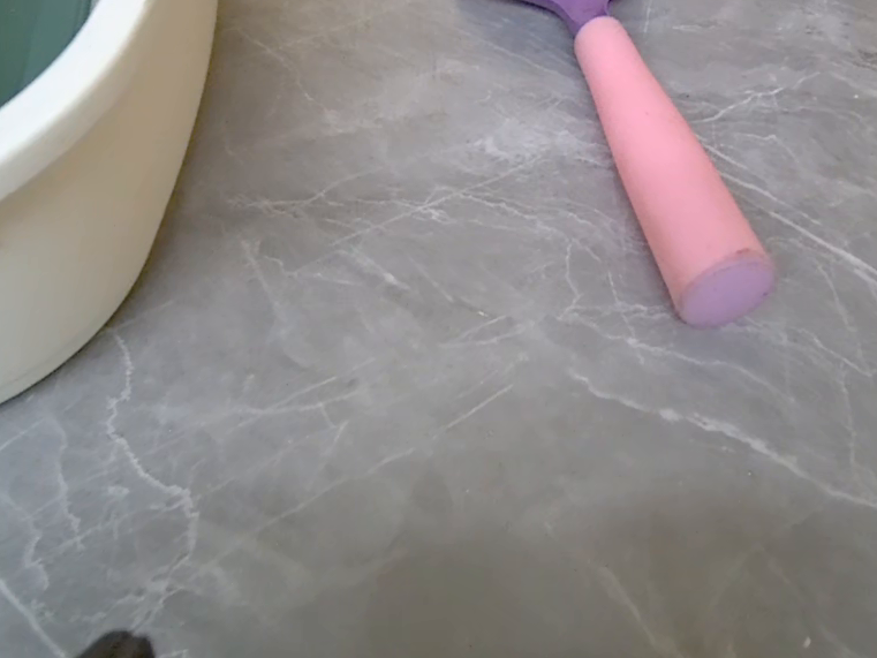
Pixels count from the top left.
**How far back from the lens is the pink handle?**
190 millimetres.

**Across, is the pink handle bigger than 10 millimetres?**
Yes.

